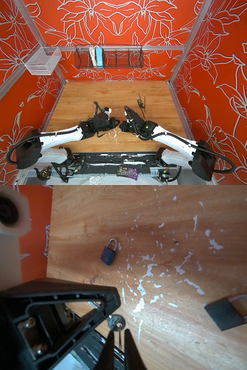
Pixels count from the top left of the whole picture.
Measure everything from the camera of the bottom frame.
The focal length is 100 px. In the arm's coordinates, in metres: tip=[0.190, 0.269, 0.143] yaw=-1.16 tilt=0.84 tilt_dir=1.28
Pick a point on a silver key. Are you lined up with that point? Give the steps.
Silver key: at (117, 322)
Where the gripper would land if it went straight down: (163, 306)
Error right in the picture ≈ 0.002 m
Error up in the picture ≈ 0.011 m, after correcting for the viewing angle (in raw pixels, the point is below the landing spot)
Picture right, in the arm's axes = (cos(yaw), sin(yaw)) = (cos(-1.16), sin(-1.16)) = (0.399, -0.917)
Picture up, in the arm's axes = (-sin(yaw), cos(yaw)) = (0.917, 0.399)
Move = error right × picture right + error up × picture up = 0.002 × (0.399, -0.917) + 0.011 × (0.917, 0.399) = (0.011, 0.003) m
Goal = tip + move = (0.190, 0.269) + (0.011, 0.003) = (0.201, 0.272) m
Distance to move = √(0.011² + 0.003²) = 0.011 m
Lined up (within 0.02 m)? 0.011 < 0.02, so yes
